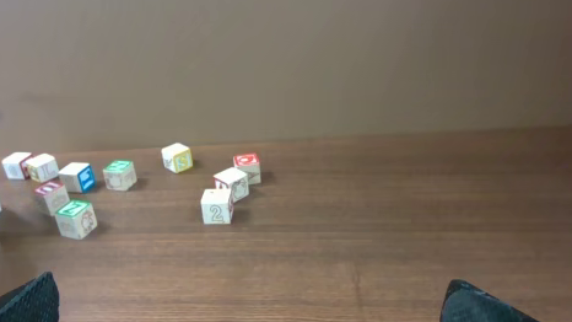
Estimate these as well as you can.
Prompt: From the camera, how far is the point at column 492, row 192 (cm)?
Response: Approximately 48.1 cm.

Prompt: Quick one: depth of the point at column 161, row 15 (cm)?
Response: Somewhere near 53.7 cm.

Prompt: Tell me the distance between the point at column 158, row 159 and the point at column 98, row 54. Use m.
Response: Around 0.177 m.

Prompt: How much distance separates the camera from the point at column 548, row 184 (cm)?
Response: The point at column 548, row 184 sits about 49.1 cm away.

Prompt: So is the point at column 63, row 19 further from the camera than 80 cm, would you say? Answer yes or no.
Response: no

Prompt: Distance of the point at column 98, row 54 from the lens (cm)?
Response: It's roughly 55.8 cm from the lens.

